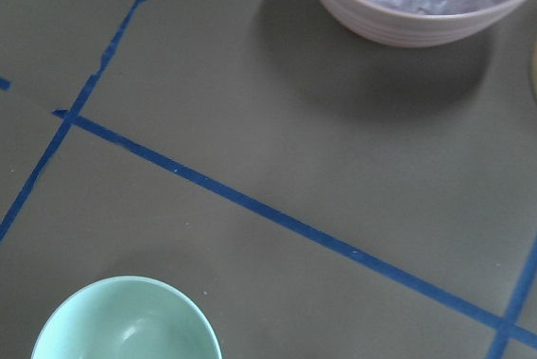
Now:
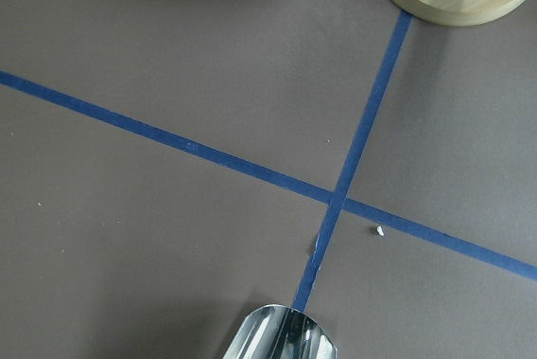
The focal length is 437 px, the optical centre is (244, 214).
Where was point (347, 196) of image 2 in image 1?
[516, 324]
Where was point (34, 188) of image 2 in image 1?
[201, 277]
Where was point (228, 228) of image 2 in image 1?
[389, 342]
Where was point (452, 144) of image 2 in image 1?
out of view
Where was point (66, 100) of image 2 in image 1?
[240, 198]
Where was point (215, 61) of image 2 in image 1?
[385, 175]
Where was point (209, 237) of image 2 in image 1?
[369, 348]
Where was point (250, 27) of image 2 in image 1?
[421, 147]
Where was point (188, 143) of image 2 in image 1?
[354, 251]
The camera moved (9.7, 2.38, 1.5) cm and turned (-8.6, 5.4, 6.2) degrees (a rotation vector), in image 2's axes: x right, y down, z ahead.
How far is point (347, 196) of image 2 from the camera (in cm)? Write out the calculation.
Match in image 1: (516, 324)
Lens distortion: small
Corrected for the turn = (516, 324) rotated by (8.6, -5.4, -6.2) degrees = (463, 227)
Disparity in x = 463 − 347 = 116 px
Pixels from centre = 463 − 244 = 219 px
Depth = (focal length × move right − pixels from centre × move ahead) ÷ disparity = (437 × 9.7 − 219 × 1.5) ÷ 116 = (4238.9 − 328.5) ÷ 116 = 3910.4 ÷ 116 = 33.7 cm
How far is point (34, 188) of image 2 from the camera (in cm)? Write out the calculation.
Match in image 1: (201, 277)
Lens distortion: small
Corrected for the turn = (201, 277) rotated by (8.6, -5.4, -6.2) degrees = (163, 218)
Disparity in x = 163 − 34 = 129 px
Pixels from centre = 163 − 244 = -81 px
Depth = (focal length × move right − pixels from centre × move ahead) ÷ disparity = (437 × 9.7 − (-81) × 1.5) ÷ 129 = (4238.9 − (-121.5)) ÷ 129 = 4360.4 ÷ 129 = 33.8 cm
